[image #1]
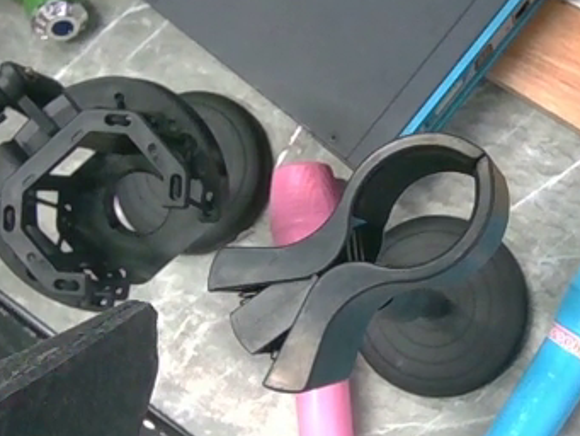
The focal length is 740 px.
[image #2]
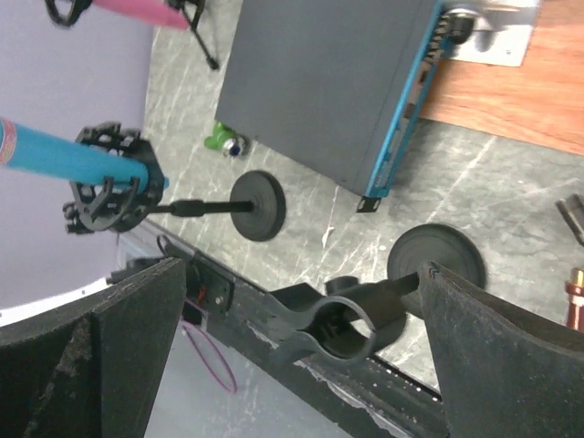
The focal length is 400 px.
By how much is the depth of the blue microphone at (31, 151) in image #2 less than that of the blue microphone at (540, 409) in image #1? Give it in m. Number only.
0.082

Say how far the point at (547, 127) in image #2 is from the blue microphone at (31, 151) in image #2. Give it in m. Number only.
0.433

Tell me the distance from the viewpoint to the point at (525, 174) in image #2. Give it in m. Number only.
0.372

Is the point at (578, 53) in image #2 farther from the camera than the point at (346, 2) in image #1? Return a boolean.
False

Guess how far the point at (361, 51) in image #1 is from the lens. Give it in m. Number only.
0.424

